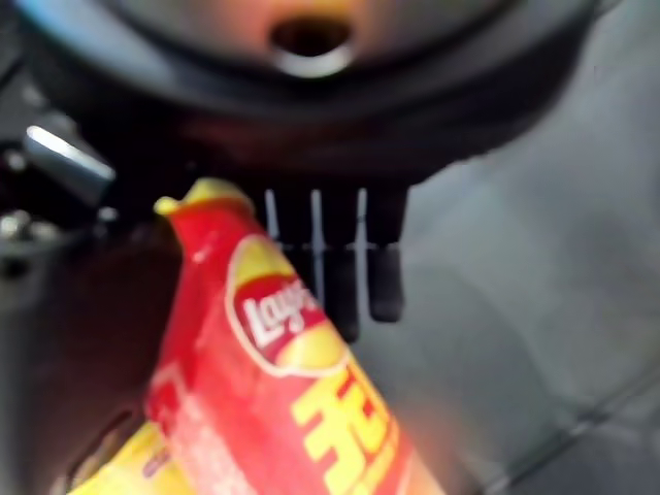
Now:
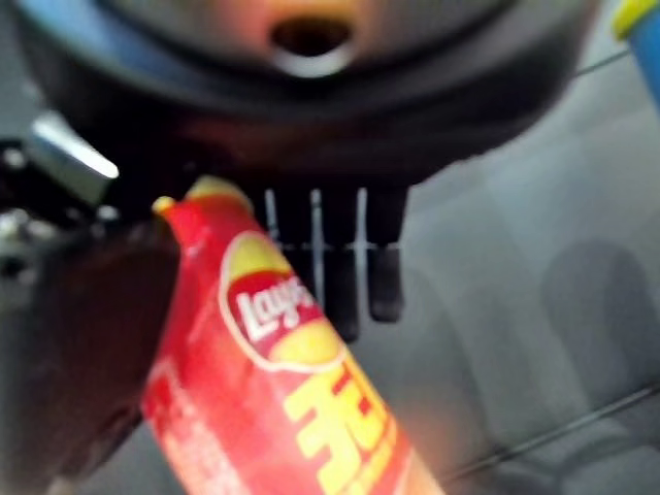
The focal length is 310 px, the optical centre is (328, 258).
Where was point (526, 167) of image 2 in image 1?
[619, 92]
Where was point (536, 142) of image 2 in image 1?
[622, 67]
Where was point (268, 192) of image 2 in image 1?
on the gripper
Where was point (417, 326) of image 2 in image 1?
[551, 266]
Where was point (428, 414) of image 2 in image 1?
[582, 347]
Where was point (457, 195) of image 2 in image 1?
[560, 133]
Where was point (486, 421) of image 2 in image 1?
[640, 340]
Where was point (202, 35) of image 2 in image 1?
on the gripper
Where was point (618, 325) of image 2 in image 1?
out of view
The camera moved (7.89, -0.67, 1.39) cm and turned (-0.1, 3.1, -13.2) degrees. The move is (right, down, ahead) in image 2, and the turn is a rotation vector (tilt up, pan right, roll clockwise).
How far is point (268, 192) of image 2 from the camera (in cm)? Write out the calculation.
Same point in image 1: it moves with the camera, so can't triangulate
Depth ~ 10.5 cm
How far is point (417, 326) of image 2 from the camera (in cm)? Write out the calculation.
Same point in image 1: (551, 266)
Lens distortion: small
Corrected for the turn = (551, 266) rotated by (0.1, -3.1, 13.2) degrees = (519, 312)
Shift in x = 519 - 417 = 102 px
Pixels from centre = 519 - 328 = 191 px
Depth = (focal length * move right - pixels from centre * move ahead) / shift = (310 * 7.89 - 191 * 1.39) / 102 = (2445.9 - 265.49) / 102 = 2180.41 / 102 = 21.4 cm
